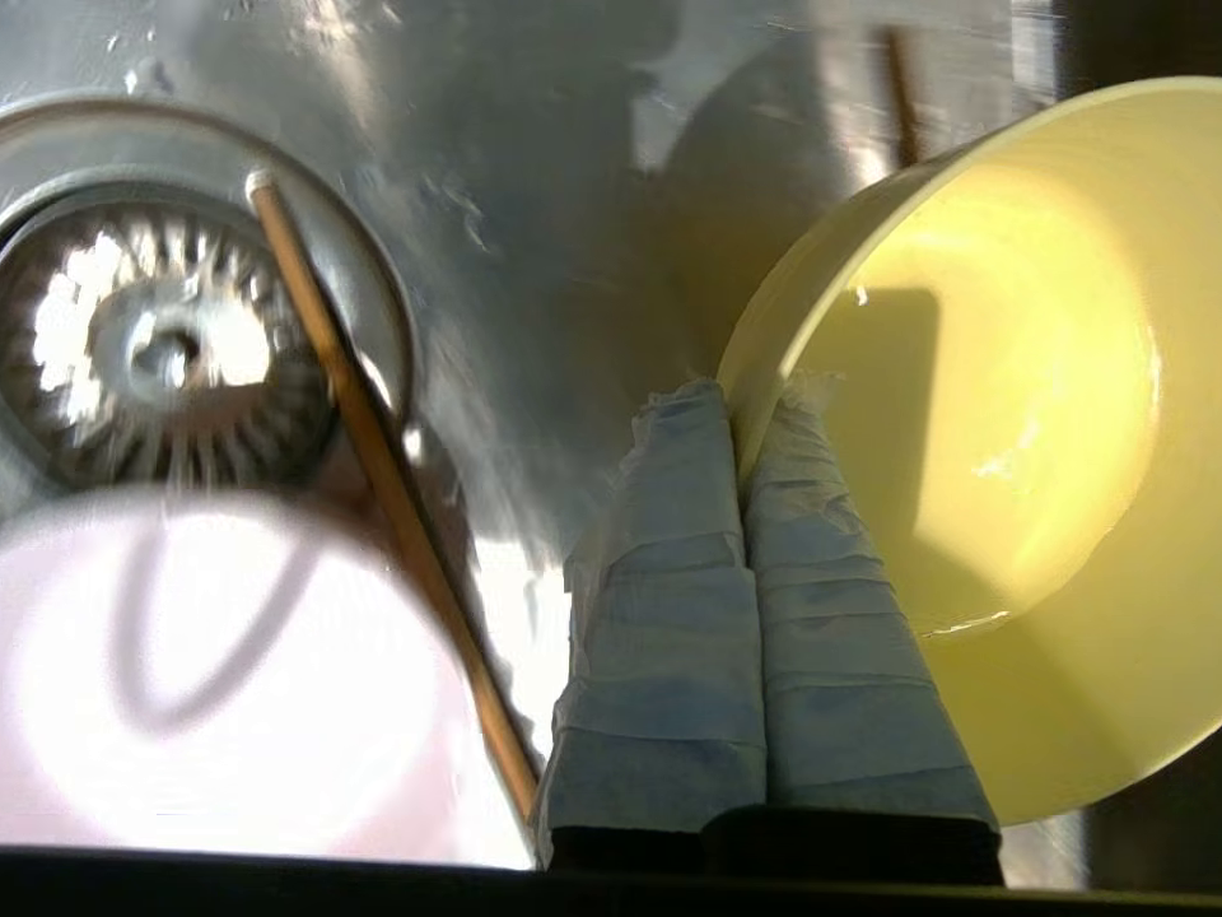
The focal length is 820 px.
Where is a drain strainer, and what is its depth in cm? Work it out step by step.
Position in the image: (150, 371)
Opposite edges: (148, 190), (154, 479)
Size in pixels = sqrt((154 - 148)**2 + (479 - 190)**2) = 289 px
Real size ~ 6.8 cm
Depth = focal length * real size / size in pixels = 820 * 6.8 / 289 = 19.3 cm
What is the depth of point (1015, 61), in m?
0.210
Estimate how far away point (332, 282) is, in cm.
19.4
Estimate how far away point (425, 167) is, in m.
0.188
